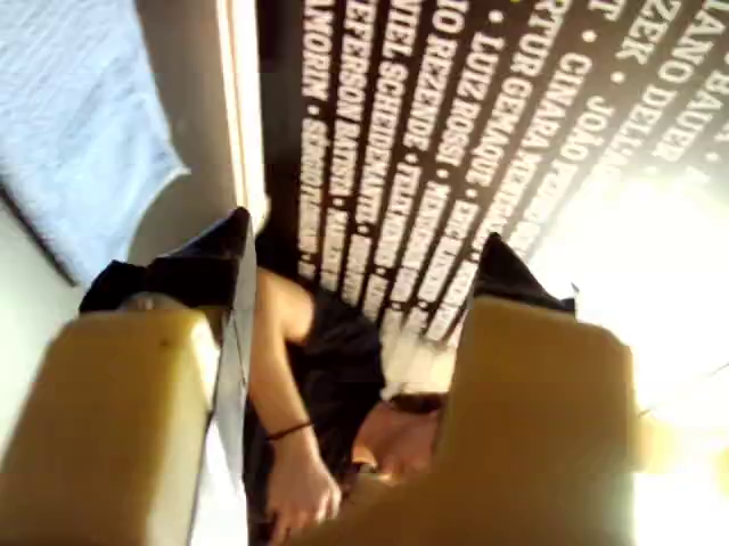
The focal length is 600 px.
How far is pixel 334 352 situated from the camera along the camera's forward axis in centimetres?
111.1

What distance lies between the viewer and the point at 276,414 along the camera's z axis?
942mm

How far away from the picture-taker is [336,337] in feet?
3.64
